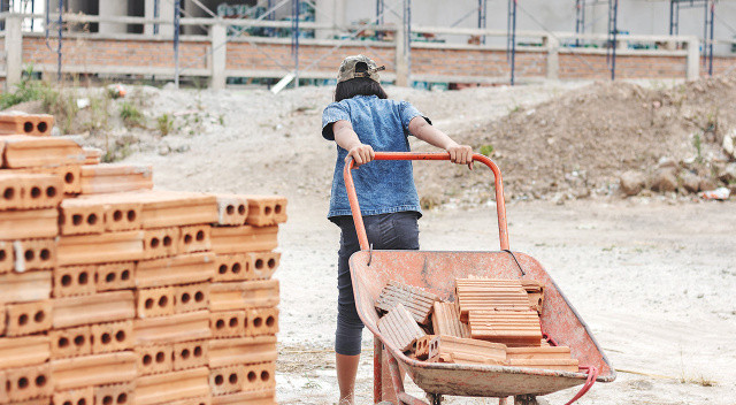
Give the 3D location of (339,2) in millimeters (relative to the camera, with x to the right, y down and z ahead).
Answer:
(-691, -4897, 43406)

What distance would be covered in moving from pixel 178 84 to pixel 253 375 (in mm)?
31552

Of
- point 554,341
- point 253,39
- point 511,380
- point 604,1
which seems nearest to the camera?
point 511,380

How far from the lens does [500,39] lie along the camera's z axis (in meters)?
46.6

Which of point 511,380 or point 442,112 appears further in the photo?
point 442,112

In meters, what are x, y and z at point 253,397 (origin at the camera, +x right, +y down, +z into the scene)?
(-0.47, 0.80, 7.29)

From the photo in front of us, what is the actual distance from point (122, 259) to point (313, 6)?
3483 cm

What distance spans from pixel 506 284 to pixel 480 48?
34.1 metres

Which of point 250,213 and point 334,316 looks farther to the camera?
point 334,316

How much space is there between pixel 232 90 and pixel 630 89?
10.3 meters

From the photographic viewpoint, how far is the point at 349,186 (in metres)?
8.05

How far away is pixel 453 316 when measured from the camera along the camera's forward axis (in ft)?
24.7

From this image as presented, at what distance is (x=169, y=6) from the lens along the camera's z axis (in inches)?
1658

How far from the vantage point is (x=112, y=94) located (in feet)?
114

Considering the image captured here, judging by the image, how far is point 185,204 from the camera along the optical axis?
690cm

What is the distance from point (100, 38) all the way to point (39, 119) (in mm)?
30146

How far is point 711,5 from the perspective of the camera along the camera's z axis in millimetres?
45969

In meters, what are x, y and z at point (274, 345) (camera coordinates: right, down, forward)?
(-0.40, 0.61, 7.50)

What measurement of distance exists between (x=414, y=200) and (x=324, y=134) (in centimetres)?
58

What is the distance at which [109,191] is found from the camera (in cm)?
732

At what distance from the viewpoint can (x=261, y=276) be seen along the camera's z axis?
7391 millimetres

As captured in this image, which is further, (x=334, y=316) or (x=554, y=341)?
(x=334, y=316)

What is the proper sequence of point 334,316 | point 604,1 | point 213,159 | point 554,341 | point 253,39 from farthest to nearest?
point 604,1
point 253,39
point 213,159
point 334,316
point 554,341
